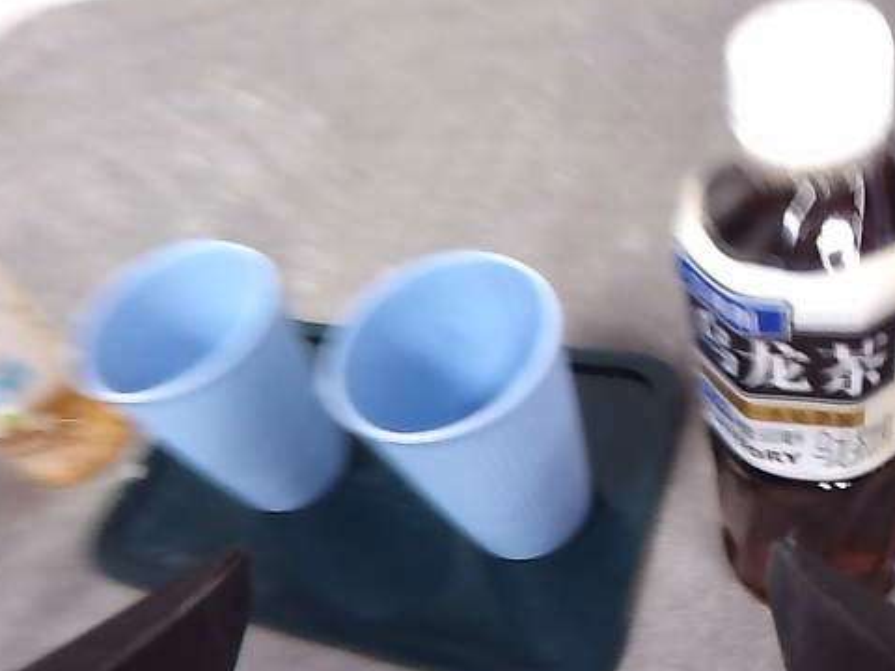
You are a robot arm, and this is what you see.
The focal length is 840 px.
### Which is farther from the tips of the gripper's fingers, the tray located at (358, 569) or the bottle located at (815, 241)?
The tray

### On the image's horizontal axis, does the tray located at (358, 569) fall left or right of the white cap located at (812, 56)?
Left

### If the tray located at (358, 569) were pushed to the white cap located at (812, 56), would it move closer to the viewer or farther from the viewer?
Closer

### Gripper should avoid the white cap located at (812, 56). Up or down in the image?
Down

